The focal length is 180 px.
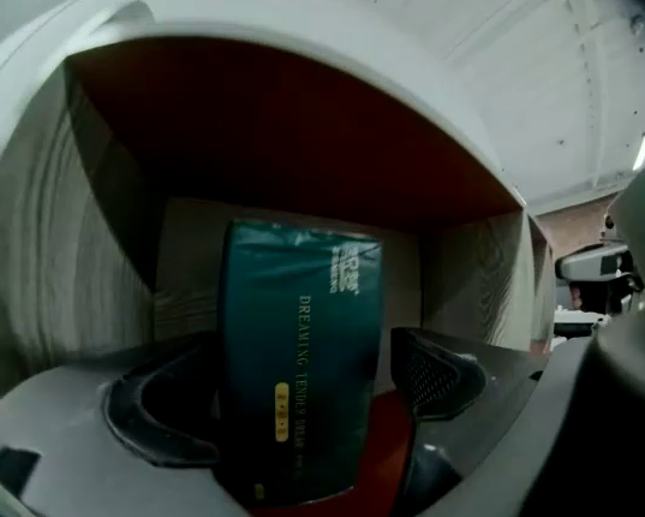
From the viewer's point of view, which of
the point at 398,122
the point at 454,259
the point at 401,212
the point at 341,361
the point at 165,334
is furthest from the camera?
the point at 454,259

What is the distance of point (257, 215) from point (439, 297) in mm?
241

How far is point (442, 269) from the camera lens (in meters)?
0.217

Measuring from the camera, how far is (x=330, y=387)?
0.273ft

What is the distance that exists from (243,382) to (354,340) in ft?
0.197

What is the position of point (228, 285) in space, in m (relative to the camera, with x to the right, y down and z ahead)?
(-0.041, 0.012, 0.073)

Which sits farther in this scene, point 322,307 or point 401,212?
point 401,212

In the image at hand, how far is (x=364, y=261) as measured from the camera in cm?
9.8

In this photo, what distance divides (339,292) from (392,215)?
137mm

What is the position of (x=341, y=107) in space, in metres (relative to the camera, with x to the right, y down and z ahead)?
(0.009, -0.063, 0.062)

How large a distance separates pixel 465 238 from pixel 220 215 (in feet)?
0.880

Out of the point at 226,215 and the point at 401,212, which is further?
the point at 401,212

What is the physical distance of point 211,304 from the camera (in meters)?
0.139

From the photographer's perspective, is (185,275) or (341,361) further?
(185,275)

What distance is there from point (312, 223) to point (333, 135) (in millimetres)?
109

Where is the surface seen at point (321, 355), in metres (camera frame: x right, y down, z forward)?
(0.000, 0.049, 0.086)

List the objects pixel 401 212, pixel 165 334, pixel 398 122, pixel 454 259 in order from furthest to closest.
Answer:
pixel 454 259 > pixel 401 212 > pixel 165 334 > pixel 398 122

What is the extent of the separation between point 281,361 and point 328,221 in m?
0.145

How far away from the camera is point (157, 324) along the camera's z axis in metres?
0.115

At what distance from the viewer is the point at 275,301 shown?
78 mm

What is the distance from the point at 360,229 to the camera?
0.682ft

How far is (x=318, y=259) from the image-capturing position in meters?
0.090

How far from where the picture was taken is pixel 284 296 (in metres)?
0.071
